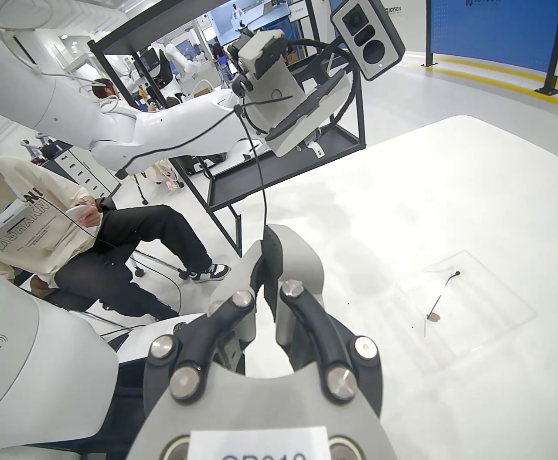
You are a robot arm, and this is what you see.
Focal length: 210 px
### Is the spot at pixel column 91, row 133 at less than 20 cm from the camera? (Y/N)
N

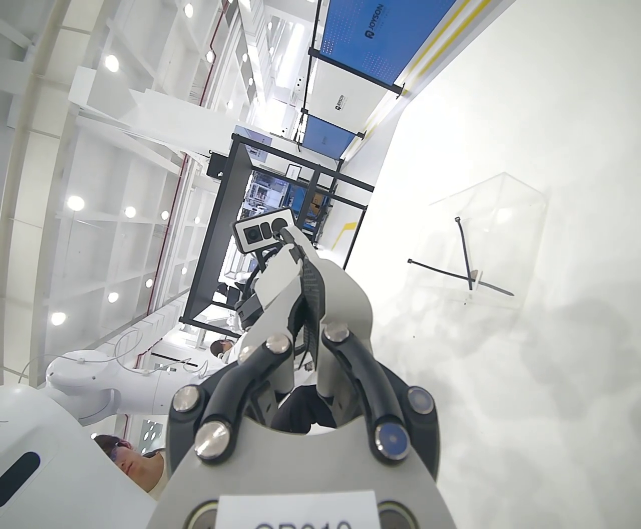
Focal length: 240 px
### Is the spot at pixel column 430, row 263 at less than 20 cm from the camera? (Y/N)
N

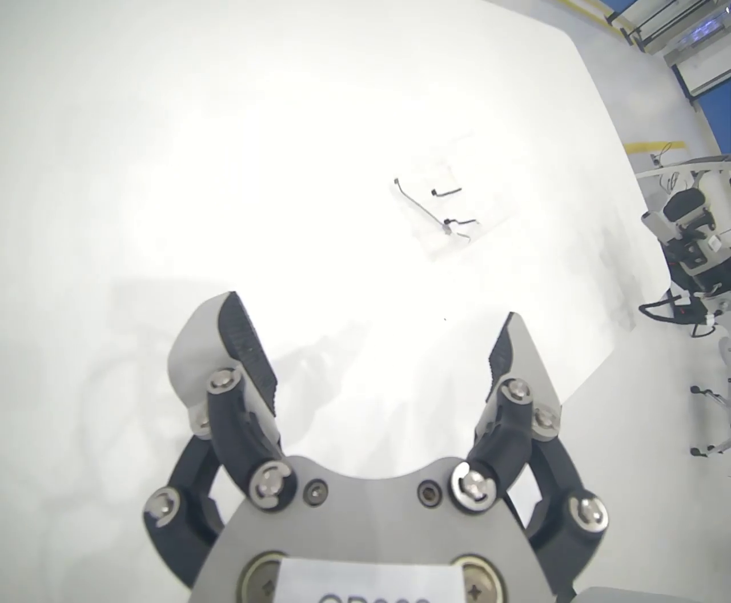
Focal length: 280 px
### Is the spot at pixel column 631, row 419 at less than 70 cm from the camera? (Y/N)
N

